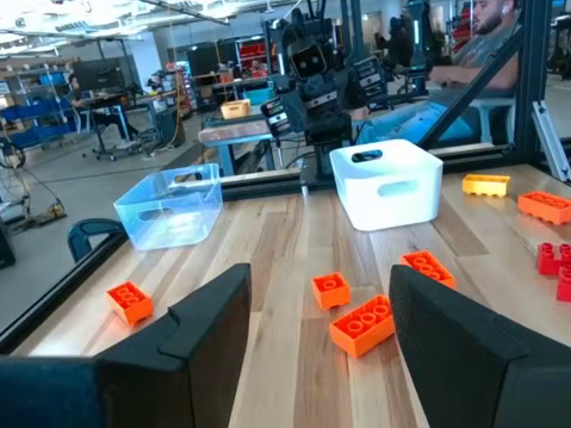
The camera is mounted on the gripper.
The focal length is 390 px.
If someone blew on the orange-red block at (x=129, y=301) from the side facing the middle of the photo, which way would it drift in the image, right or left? left
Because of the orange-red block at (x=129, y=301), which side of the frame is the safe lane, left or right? right
